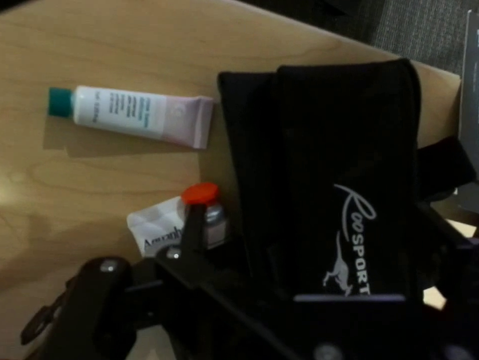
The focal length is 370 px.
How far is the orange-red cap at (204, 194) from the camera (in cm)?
17.1
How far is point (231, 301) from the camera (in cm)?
8.7
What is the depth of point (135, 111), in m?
0.156
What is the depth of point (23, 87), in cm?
15.0
